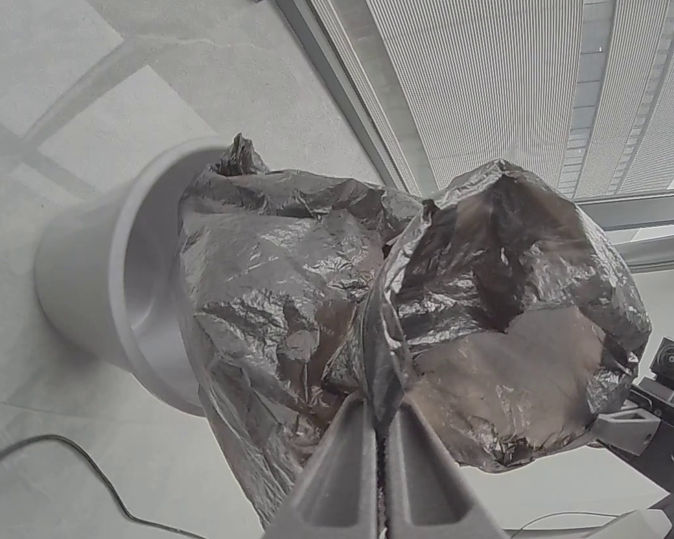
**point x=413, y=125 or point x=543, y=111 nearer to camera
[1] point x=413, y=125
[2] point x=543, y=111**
2

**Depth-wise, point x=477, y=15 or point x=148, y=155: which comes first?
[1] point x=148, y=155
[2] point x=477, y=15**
1

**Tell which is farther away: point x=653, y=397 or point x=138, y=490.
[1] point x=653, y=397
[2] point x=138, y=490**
2

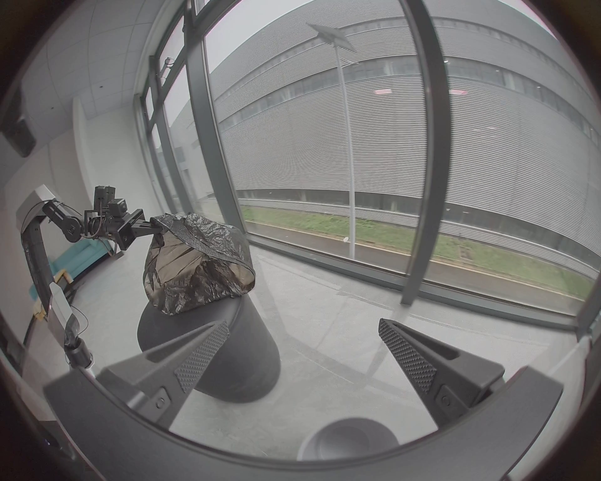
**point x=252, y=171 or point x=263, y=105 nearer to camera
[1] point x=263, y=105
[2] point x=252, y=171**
1

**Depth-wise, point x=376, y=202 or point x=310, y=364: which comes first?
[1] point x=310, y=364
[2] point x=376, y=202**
1

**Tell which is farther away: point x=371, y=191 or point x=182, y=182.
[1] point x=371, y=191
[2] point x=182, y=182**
2

